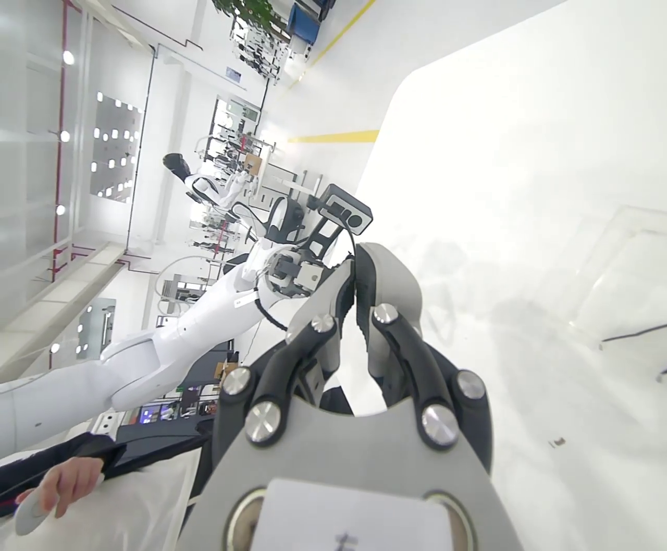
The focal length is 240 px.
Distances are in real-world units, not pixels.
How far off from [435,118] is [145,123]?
678.2 centimetres

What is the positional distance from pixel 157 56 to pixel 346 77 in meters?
4.477

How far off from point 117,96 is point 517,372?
7298 mm

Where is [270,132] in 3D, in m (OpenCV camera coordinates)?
(-2.016, -3.025, 5.614)

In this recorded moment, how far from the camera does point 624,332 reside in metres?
0.164

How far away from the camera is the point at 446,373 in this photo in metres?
0.073

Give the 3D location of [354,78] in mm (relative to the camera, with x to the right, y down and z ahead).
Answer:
(4, -1966, 2540)

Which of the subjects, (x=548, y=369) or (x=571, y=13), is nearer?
(x=548, y=369)

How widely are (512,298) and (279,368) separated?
0.238m

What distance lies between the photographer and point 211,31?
454.6 cm

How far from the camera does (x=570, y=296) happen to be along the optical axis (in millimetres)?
193

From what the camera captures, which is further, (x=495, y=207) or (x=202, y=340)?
(x=202, y=340)

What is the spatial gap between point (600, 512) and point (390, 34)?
285.0 centimetres

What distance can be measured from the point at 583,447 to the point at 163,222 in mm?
6881

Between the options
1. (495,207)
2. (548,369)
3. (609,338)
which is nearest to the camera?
(609,338)

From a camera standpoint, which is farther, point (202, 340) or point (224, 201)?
point (224, 201)

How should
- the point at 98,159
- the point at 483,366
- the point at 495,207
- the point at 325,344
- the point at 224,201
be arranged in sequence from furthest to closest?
the point at 98,159
the point at 224,201
the point at 495,207
the point at 483,366
the point at 325,344

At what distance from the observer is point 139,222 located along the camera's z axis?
525.2 cm

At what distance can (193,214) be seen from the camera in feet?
17.283

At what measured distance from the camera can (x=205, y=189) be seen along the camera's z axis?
246.1 cm

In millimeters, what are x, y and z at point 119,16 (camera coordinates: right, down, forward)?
(-4022, -4117, 3917)

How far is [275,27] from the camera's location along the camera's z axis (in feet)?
13.899

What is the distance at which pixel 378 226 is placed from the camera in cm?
44.3
